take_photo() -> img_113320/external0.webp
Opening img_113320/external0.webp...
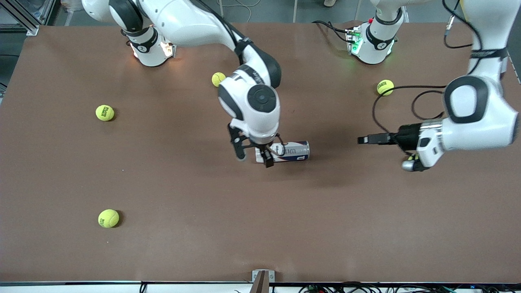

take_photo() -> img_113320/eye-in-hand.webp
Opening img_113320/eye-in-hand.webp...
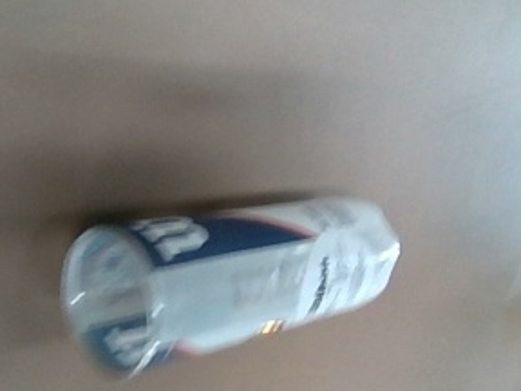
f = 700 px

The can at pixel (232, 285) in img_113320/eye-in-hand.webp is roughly 69 millimetres across.
